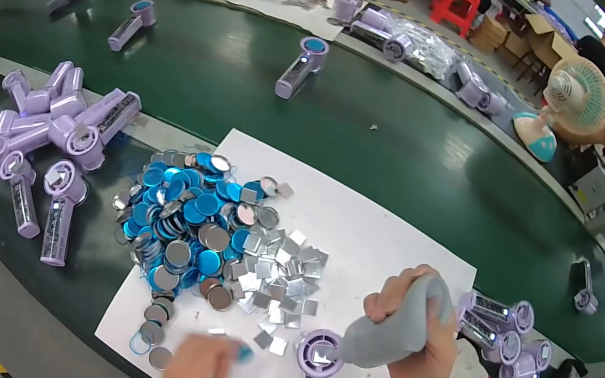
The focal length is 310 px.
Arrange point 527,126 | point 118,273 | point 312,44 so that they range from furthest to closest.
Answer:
1. point 527,126
2. point 312,44
3. point 118,273

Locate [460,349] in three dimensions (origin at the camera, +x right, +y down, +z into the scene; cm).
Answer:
(25.8, 24.0, 38.7)

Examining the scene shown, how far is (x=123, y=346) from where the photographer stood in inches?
11.95

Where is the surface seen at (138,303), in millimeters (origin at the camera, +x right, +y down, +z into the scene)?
(-210, 144, 332)

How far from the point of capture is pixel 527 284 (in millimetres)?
552

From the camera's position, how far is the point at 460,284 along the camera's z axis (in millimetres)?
439

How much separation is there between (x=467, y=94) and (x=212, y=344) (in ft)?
2.466

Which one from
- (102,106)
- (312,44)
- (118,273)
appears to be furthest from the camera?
(312,44)

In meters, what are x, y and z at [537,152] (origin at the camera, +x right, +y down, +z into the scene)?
(0.659, -0.127, 0.668)

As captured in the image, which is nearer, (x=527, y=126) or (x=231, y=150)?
(x=231, y=150)

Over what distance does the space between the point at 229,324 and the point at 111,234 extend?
0.213 metres

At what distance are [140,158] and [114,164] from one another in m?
0.047

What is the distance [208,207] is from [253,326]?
0.544 ft

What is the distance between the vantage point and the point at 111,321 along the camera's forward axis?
31.4cm

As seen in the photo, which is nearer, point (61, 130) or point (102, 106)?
point (61, 130)

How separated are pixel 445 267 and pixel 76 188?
586mm

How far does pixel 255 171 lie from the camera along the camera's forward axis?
0.447 meters

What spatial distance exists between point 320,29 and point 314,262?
55.4 cm

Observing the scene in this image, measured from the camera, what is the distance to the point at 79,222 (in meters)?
0.369

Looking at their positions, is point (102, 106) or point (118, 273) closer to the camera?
point (118, 273)

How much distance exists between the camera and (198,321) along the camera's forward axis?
0.346 metres

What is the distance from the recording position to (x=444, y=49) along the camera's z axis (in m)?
0.700

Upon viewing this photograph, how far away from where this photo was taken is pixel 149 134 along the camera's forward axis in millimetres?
448
